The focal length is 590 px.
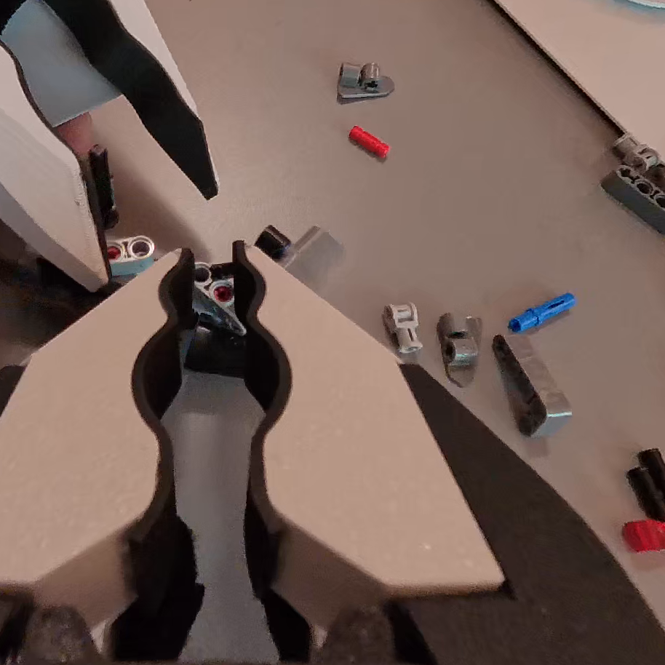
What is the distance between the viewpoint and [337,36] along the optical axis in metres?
0.24

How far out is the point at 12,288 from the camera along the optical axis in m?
0.15

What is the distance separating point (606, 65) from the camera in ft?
0.87

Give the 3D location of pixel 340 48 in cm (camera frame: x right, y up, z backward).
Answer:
(0.1, 11.5, -23.9)

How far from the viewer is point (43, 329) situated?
16.4 cm

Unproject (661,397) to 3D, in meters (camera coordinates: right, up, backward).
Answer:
(0.100, -0.020, -0.214)

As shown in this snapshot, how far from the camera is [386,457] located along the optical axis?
3.24 inches

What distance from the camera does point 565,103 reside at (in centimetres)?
25.7

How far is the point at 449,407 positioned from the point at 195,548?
0.10 m

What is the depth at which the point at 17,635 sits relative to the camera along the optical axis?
0.06 m

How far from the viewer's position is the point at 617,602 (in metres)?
0.07

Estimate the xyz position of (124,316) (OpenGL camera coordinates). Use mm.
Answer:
(-38, 3, -99)

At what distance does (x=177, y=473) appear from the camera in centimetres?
16.1
